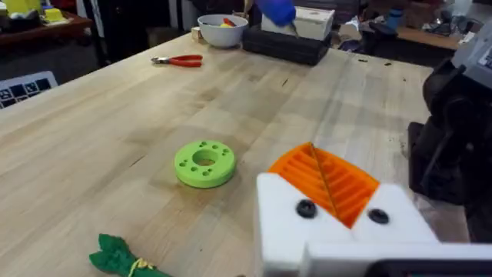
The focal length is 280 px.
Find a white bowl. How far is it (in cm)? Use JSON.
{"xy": [223, 28], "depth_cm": 79.9}
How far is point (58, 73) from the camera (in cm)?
273.5
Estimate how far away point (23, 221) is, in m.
0.33
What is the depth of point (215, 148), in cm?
43.3
